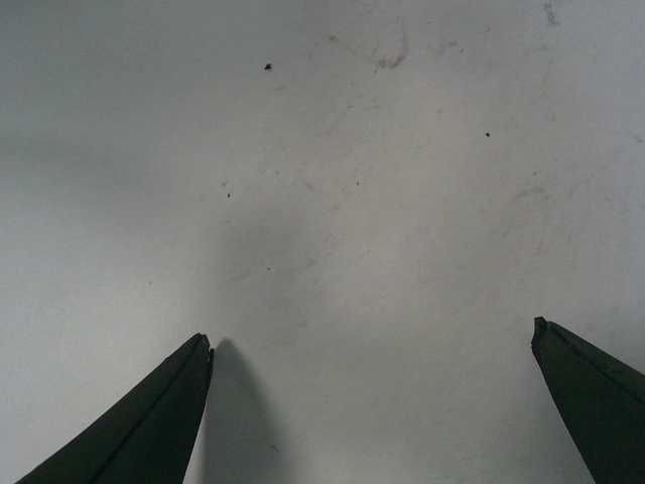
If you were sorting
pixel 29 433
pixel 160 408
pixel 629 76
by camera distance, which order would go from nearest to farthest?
pixel 160 408
pixel 29 433
pixel 629 76

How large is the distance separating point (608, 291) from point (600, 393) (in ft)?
0.115

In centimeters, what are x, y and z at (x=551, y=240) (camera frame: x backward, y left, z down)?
(-10.7, -6.1, -0.2)

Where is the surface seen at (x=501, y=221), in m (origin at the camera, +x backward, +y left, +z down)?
(-0.108, -0.048, -0.007)

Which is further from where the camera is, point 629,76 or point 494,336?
point 629,76

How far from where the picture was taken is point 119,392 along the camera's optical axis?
3.93 inches

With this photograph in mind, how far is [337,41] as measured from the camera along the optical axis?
12.8 cm

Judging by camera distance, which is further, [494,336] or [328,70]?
[328,70]

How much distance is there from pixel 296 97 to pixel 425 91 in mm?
39

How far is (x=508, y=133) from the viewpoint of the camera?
11.6 centimetres

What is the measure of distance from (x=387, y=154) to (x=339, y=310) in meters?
0.047

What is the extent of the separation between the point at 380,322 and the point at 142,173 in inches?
3.15

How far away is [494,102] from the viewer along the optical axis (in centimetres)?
11.9

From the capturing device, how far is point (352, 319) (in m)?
0.102

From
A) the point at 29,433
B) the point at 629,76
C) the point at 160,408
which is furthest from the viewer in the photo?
the point at 629,76

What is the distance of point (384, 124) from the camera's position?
118 mm

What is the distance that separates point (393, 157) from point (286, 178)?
1.22 inches

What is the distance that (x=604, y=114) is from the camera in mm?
117

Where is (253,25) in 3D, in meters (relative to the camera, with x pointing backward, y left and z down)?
(-0.131, 0.023, -0.073)

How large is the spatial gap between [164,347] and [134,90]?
81mm

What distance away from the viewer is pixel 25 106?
128mm

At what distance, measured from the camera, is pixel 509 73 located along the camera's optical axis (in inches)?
4.82
